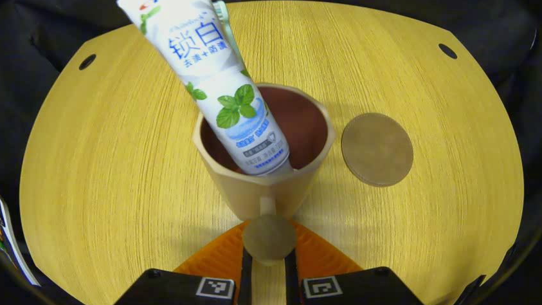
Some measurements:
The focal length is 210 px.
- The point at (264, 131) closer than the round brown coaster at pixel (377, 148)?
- Yes
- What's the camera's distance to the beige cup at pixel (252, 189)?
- The estimated depth of the beige cup at pixel (252, 189) from the camera is 10.5cm.
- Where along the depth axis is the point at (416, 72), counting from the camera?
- The camera depth at the point at (416, 72) is 25.7cm.
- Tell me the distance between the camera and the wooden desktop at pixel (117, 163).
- The wooden desktop at pixel (117, 163) has a depth from the camera of 22.1cm.
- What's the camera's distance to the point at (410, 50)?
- In this image, the depth of the point at (410, 50) is roughly 27.5cm.
